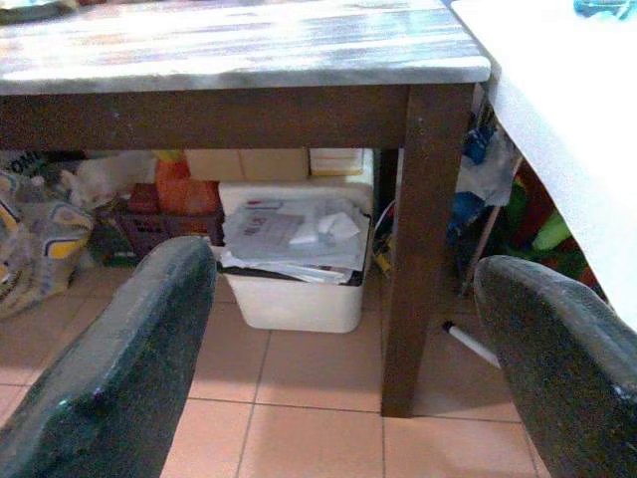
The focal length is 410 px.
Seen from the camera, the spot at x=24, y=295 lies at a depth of 109 centimetres.
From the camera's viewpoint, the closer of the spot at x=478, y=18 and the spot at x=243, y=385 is the spot at x=478, y=18.
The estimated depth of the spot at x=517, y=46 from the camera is 40 centimetres.
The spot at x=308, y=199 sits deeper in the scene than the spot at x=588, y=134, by 72 centimetres.
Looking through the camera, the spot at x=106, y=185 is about 113 centimetres away.
